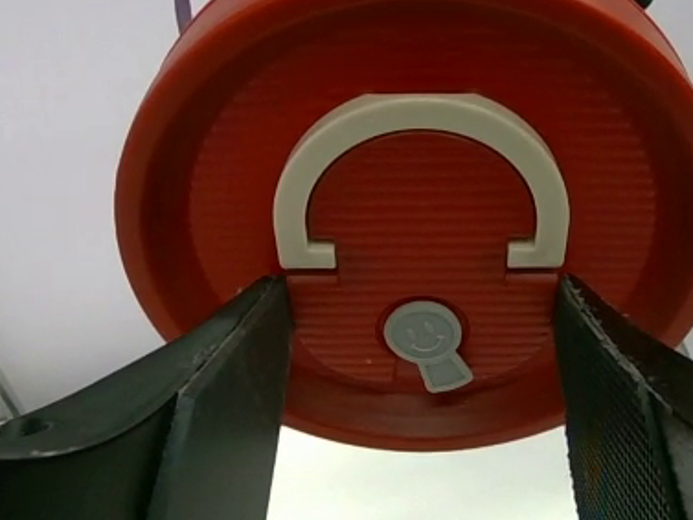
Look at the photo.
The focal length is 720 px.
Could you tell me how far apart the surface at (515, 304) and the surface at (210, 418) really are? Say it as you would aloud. seven centimetres
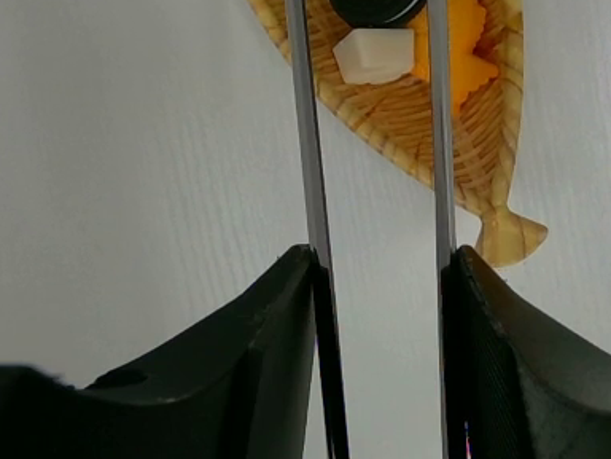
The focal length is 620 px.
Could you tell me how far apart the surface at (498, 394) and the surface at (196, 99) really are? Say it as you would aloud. twenty-four centimetres
